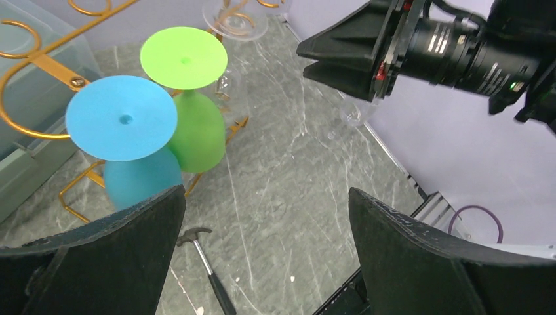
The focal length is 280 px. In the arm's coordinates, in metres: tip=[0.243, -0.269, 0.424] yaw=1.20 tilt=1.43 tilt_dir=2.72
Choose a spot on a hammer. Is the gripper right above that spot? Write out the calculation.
Hammer: pixel (190, 236)
Going straight down, the gripper lands at: (189, 281)
Offset right in the picture ≈ -0.011 m
Offset up in the picture ≈ 0.073 m
Picture right, in the arm's axes = (cos(yaw), sin(yaw)) = (cos(1.20), sin(1.20)) = (0.362, 0.932)
Picture up, in the arm's axes = (-sin(yaw), cos(yaw)) = (-0.932, 0.362)
Move = offset right × picture right + offset up × picture up = -0.011 × (0.362, 0.932) + 0.073 × (-0.932, 0.362) = (-0.072, 0.016) m
New position = tip + move = (0.243, -0.269) + (-0.072, 0.016) = (0.171, -0.253) m
Distance to move = √((-0.072)² + 0.016²) = 0.074 m
Lined up (within 0.02 m)? 0.074 ≥ 0.02, so no
